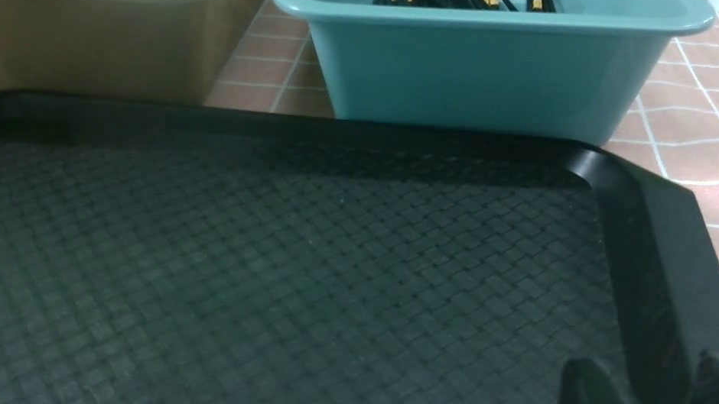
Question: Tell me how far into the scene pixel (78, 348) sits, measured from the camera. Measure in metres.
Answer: 0.294

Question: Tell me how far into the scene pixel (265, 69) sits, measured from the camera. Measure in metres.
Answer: 0.496

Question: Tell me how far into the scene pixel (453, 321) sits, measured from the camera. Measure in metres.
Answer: 0.301

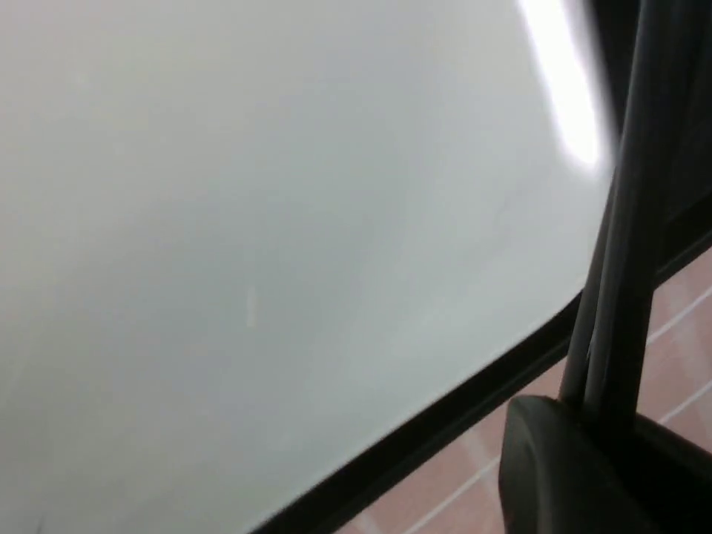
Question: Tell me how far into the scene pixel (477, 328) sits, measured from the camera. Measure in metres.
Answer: 0.224

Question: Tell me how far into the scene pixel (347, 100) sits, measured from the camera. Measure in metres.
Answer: 0.188

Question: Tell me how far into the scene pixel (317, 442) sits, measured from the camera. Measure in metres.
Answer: 0.217

